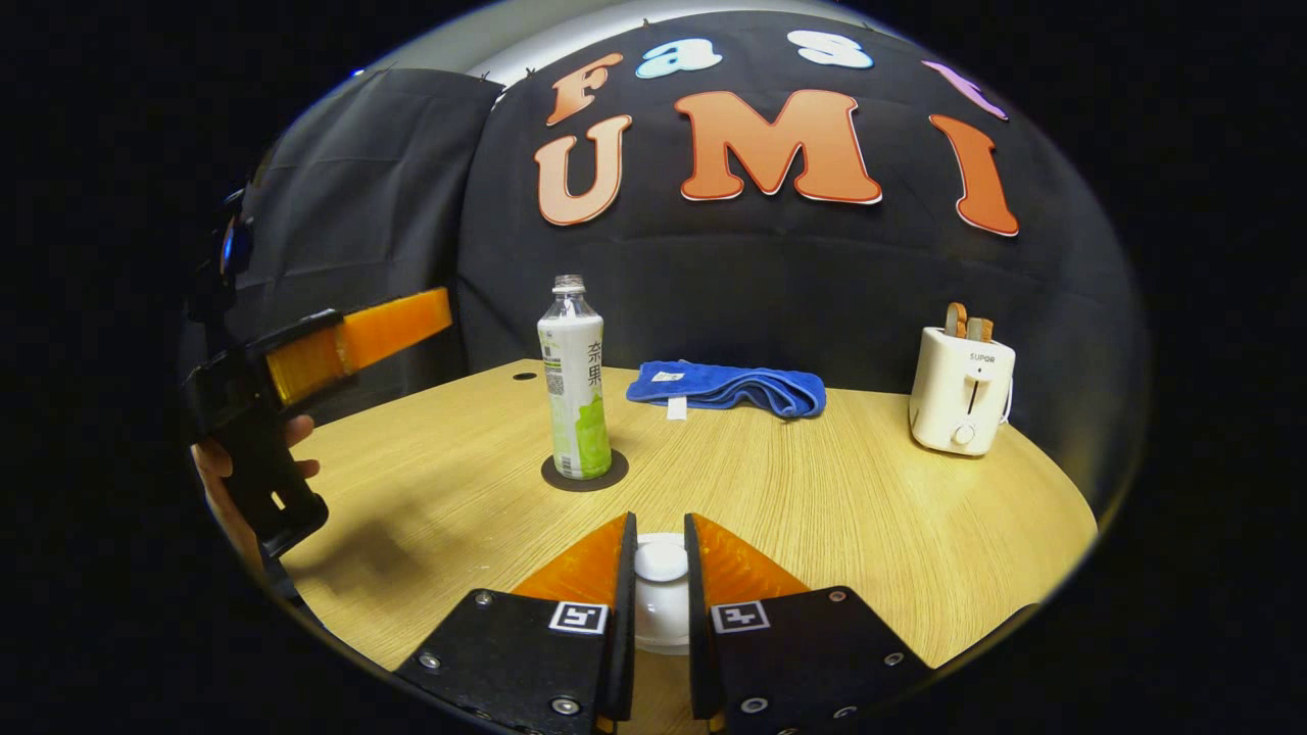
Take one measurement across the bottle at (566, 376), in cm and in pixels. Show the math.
Real size ≈ 4.8 cm
Edges: (546, 378), (600, 375)
Size in pixels = √((600 - 546)² + (378 - 375)²) = 54 px
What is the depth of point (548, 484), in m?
0.294
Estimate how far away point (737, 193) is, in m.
0.474
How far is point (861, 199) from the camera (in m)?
0.372
